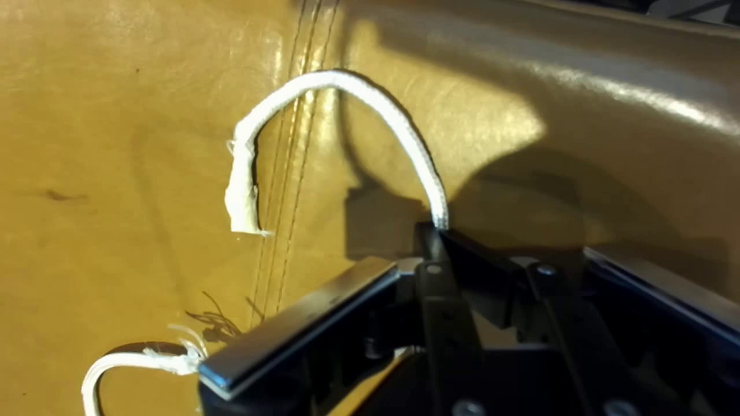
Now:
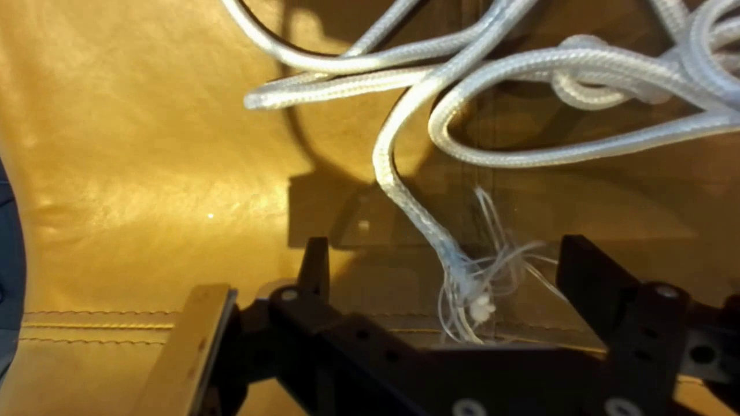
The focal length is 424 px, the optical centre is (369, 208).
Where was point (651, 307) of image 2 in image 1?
on the gripper
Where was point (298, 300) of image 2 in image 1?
on the gripper
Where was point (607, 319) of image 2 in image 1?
on the gripper
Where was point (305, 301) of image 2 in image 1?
on the gripper
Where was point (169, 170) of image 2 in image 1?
out of view
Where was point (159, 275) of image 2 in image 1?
out of view
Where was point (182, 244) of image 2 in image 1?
out of view
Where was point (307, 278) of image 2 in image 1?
on the gripper
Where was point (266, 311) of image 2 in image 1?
on the gripper
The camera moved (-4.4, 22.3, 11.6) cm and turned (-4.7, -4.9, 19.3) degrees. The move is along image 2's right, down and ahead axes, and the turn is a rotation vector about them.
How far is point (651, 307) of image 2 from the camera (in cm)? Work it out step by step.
In image 1: it moves with the camera, so can't triangulate
Depth ≈ 10.4 cm
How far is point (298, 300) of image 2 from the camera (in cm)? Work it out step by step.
In image 1: it moves with the camera, so can't triangulate
Depth ≈ 11.1 cm
